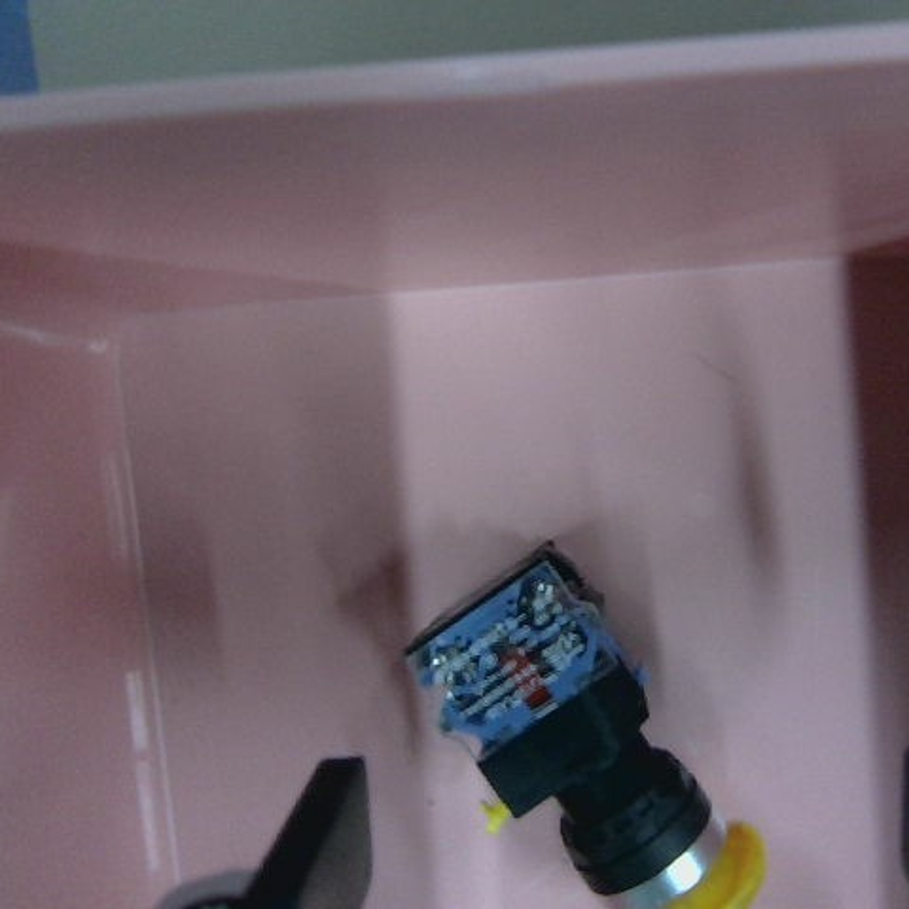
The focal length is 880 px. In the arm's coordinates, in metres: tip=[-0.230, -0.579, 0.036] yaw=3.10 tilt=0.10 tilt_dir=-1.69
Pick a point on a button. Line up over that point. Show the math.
Button: at (534, 673)
Where the gripper would land: (628, 767)
Gap right in the image ≈ -0.017 m
Gap up in the image ≈ 0.018 m
Image right, in the arm's axes = (cos(yaw), sin(yaw)) = (cos(3.10), sin(3.10)) = (-0.999, 0.042)
Image up, in the arm's axes = (-sin(yaw), cos(yaw)) = (-0.042, -0.999)
Move = gap right × image right + gap up × image up = -0.017 × (-0.999, 0.042) + 0.018 × (-0.042, -0.999) = (0.016, -0.019) m
Target = tip + move = (-0.230, -0.579) + (0.016, -0.019) = (-0.214, -0.598) m
Length of the move = √(0.016² + (-0.019)²) = 0.025 m
Lined up already (within 0.02 m)? 0.025 ≥ 0.02, so no
